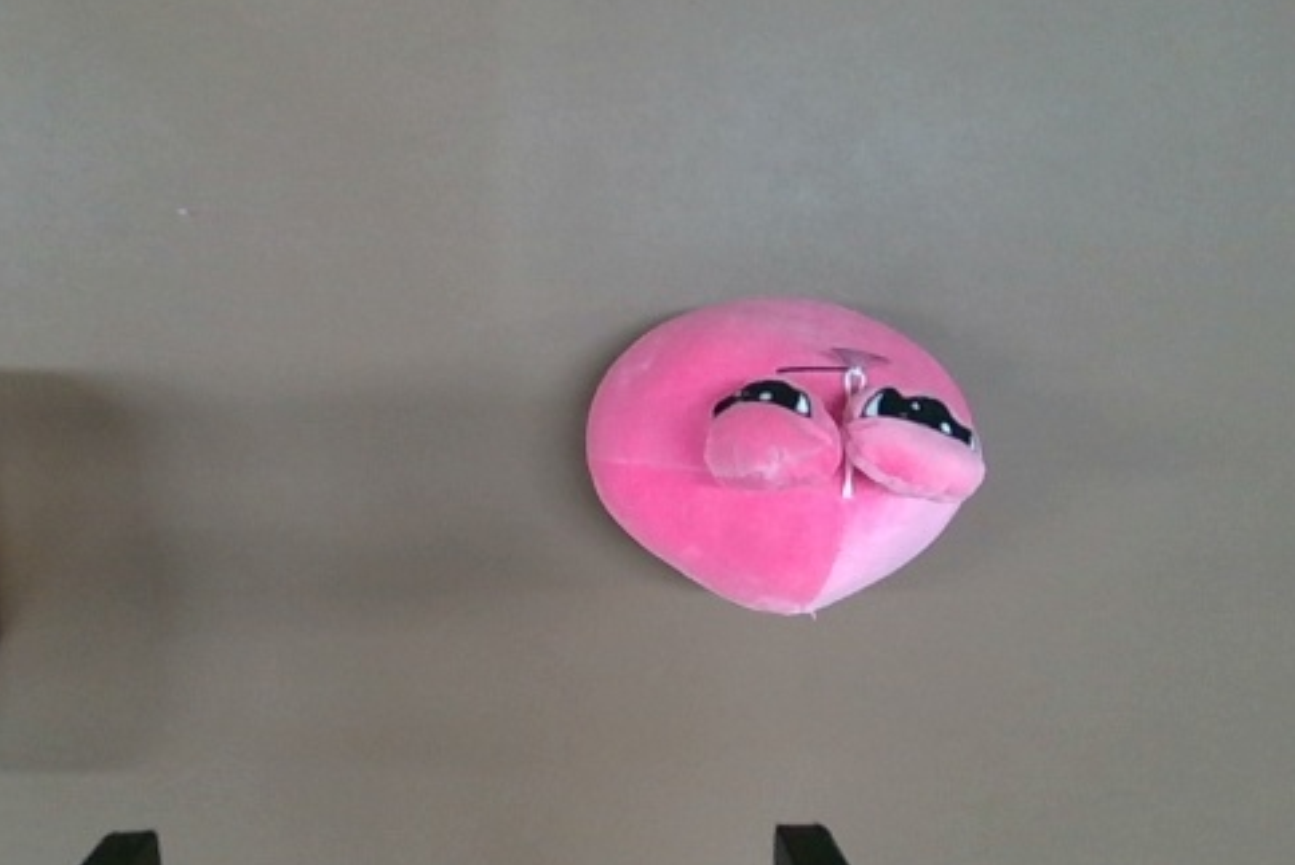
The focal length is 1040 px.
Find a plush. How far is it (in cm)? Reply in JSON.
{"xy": [779, 445], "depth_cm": 38.9}
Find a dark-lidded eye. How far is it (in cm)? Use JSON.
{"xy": [892, 405], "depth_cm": 41.7}
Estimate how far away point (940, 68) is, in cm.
53.9
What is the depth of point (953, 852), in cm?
62.5
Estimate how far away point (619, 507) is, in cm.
52.0
